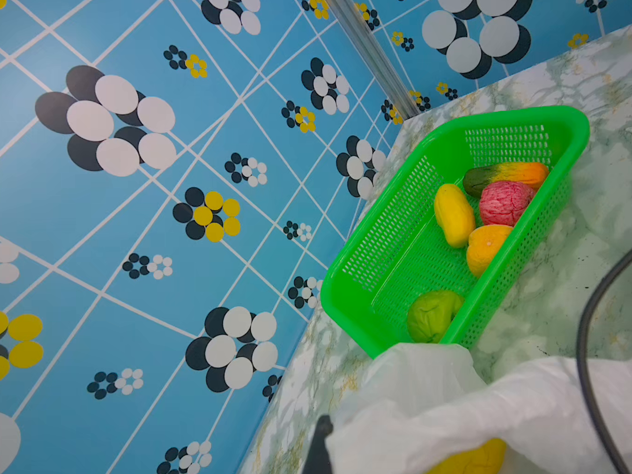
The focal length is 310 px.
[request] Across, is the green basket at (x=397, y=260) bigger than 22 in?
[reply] no
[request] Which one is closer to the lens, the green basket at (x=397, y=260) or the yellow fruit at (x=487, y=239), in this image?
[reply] the yellow fruit
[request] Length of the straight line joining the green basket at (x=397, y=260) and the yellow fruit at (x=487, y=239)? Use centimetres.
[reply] 19.6 cm
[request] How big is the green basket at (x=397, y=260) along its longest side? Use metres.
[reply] 0.367 m
